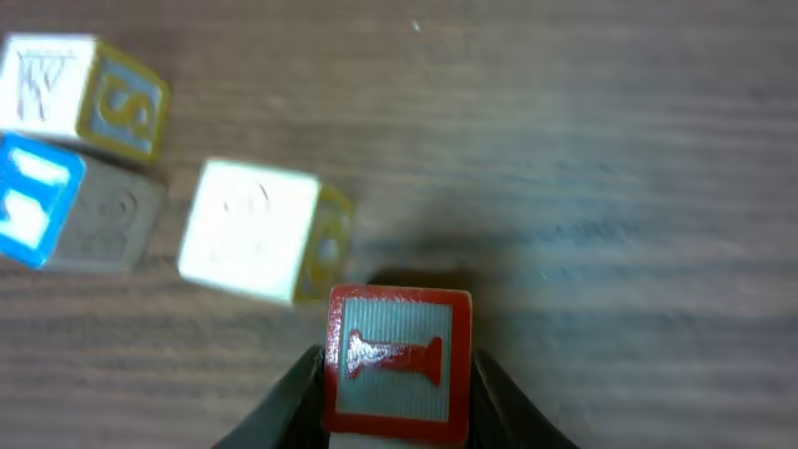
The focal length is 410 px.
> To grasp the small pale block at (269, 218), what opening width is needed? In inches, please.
1.6 inches
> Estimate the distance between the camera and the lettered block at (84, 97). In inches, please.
4.4 inches
